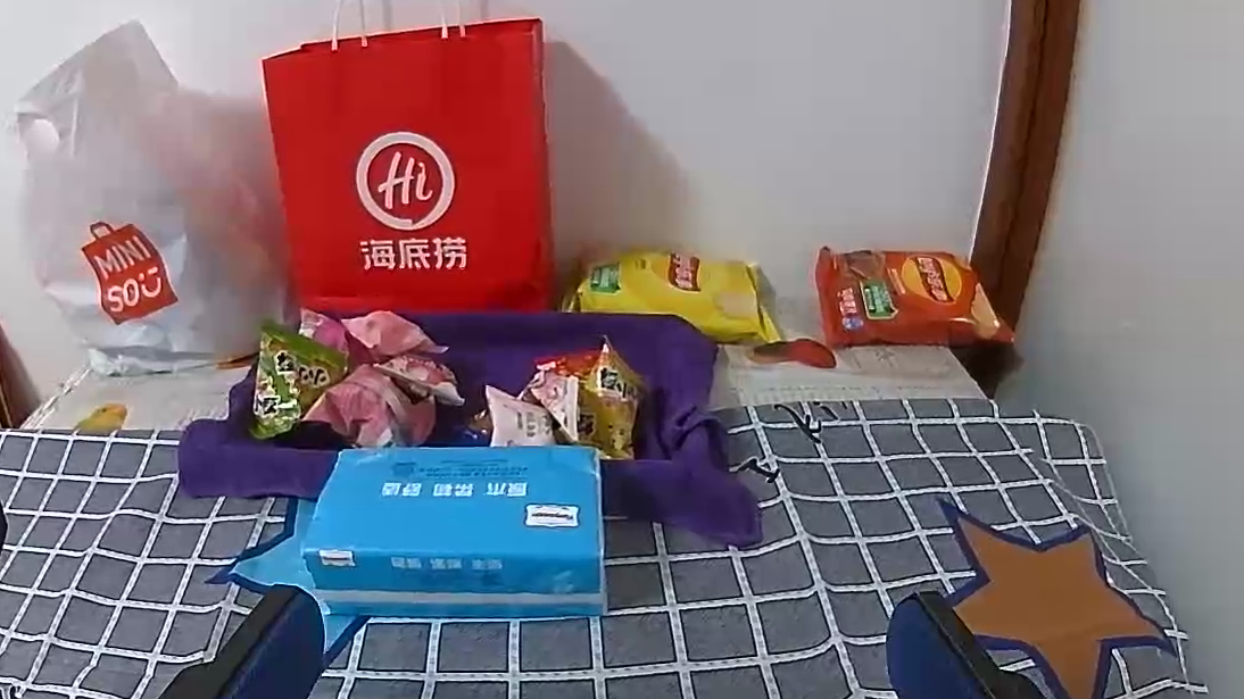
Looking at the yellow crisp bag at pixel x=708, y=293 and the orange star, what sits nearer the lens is the orange star.
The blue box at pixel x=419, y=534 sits 33.9 cm from the camera.
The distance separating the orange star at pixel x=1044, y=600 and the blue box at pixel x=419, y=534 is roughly 36.1 cm.
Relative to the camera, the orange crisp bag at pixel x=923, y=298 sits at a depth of 62.1 cm.
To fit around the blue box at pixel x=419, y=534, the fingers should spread 9.2 cm.
